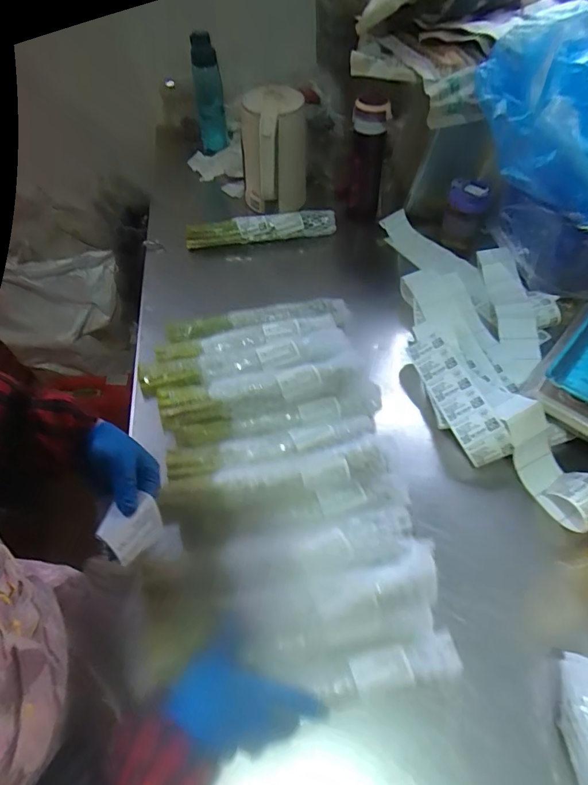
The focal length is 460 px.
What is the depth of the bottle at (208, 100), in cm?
102.6
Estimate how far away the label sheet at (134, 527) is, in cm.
44.0
